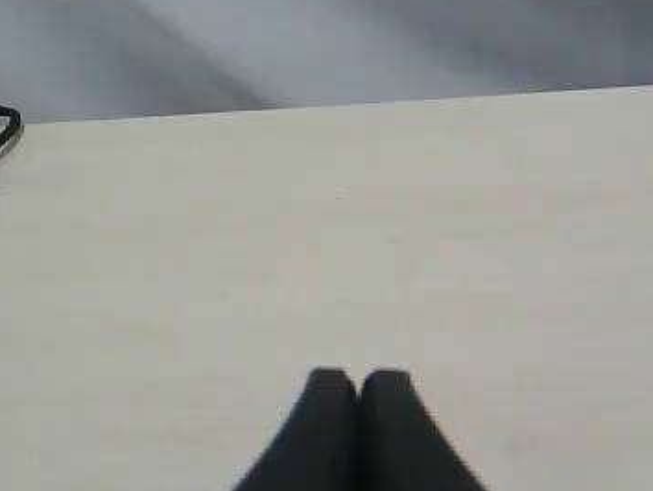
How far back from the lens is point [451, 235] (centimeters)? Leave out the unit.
52.4

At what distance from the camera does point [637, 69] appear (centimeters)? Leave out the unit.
96.6

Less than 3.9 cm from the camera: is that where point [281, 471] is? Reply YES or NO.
NO

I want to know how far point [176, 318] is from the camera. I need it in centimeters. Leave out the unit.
47.8

